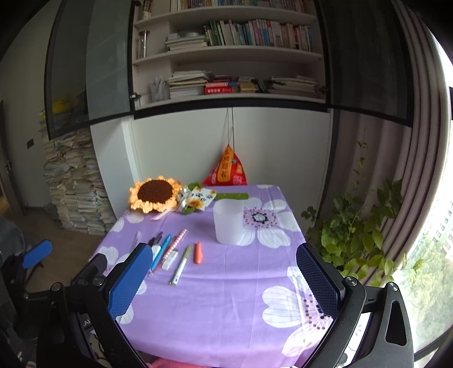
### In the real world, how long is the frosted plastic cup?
About 0.112 m.

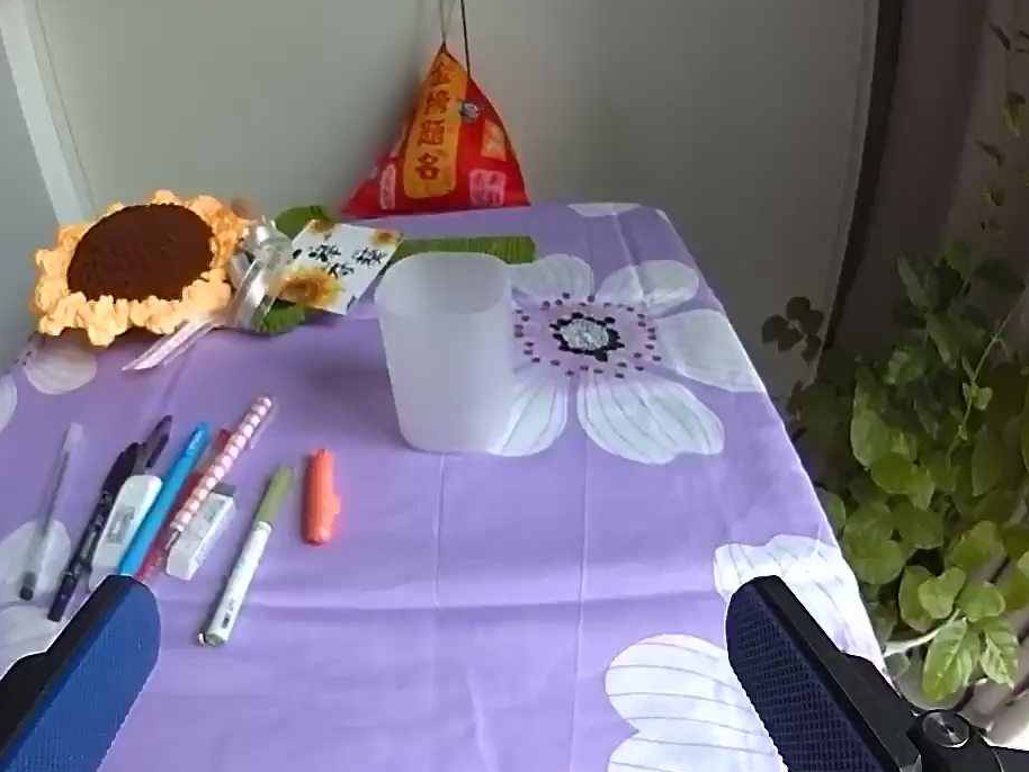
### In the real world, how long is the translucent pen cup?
About 0.114 m.

